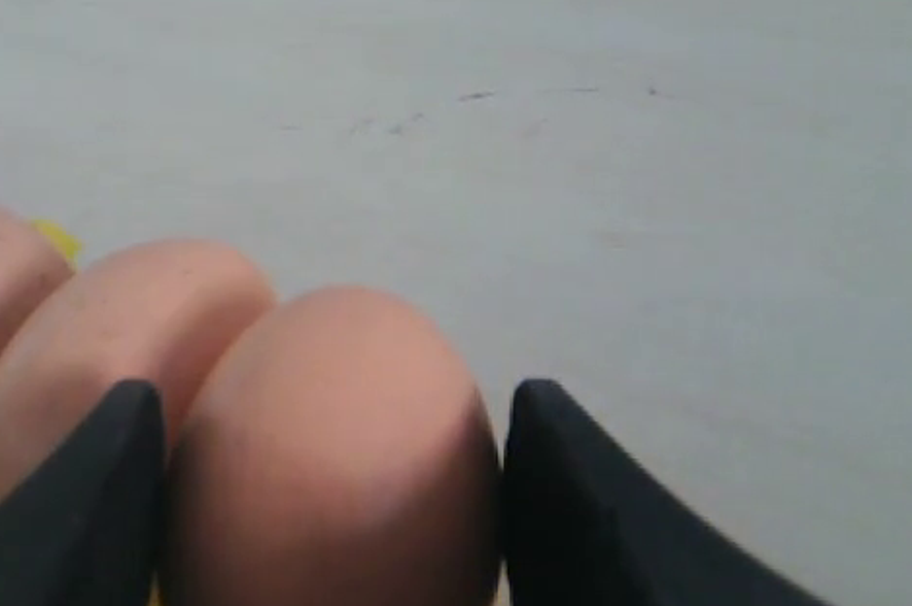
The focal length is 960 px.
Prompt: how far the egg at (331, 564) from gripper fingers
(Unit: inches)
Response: approximately 1.1 inches

